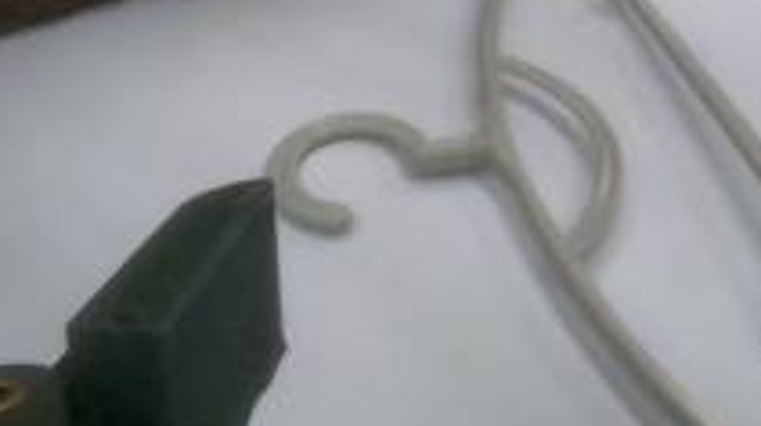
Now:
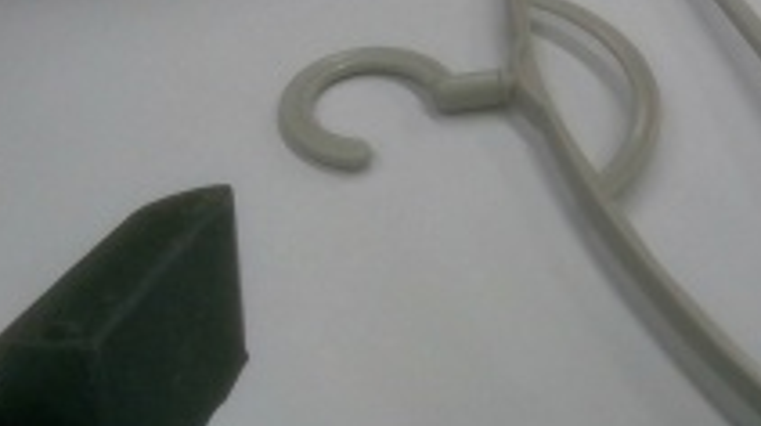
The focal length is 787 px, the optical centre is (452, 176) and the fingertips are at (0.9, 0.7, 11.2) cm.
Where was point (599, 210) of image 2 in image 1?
[565, 269]
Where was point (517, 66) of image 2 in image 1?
[489, 131]
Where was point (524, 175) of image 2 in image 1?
[496, 236]
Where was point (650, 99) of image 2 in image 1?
[614, 162]
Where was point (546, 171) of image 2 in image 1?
[516, 232]
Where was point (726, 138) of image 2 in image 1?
[685, 199]
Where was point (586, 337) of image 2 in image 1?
[552, 392]
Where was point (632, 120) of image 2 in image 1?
[597, 183]
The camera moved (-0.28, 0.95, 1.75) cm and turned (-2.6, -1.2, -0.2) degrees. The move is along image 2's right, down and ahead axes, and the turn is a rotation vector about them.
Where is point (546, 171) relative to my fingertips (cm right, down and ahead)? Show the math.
In image 1: (516, 232)
Lens distortion: small
With the camera's turn undone = (516, 232) rotated by (2.6, 1.2, 0.2) degrees = (532, 197)
Parallax in y = 197 - 171 = 26 px
Pixels from centre = 197 - 176 = 21 px
Depth = (focal length · move down - pixels from centre · move ahead) / parallax = (787 · 0.95 - 21 · 1.75) / 26 = (747.65 - 36.75) / 26 = 710.9 / 26 = 27.3 cm
Right of the camera = (x - centre x) · depth / focal length = (546 - 452) · 27.3 / 787 = 3.3 cm
Down from the camera = (y - centre y) · depth / focal length = (171 - 176) · 27.3 / 787 = -0.2 cm
From the fingertips = (right, down, depth) - fingertips = (3.3, -0.2, 27.3) - (0.9, 0.7, 11.2) = (2.4, -0.9, 16.1) cm
Between the fingers? no
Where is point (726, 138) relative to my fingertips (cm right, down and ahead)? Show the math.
In image 1: (685, 199)
Lens distortion: small
With the camera's turn undone = (685, 199) rotated by (2.6, 1.2, 0.2) degrees = (703, 164)
Parallax in y = 164 - 138 = 26 px
Pixels from centre = 164 - 176 = -12 px
Depth = (focal length · move down - pixels from centre · move ahead) / parallax = (787 · 0.95 - (-12) · 1.75) / 26 = (747.65 - (-21)) / 26 = 768.65 / 26 = 29.6 cm
Right of the camera = (x - centre x) · depth / focal length = (726 - 452) · 29.6 / 787 = 10.3 cm
Down from the camera = (y - centre y) · depth / focal length = (138 - 176) · 29.6 / 787 = -1.4 cm
From the fingertips = (right, down, depth) - fingertips = (10.3, -1.4, 29.6) - (0.9, 0.7, 11.2) = (9.4, -2.1, 18.4) cm
Between the fingers? no
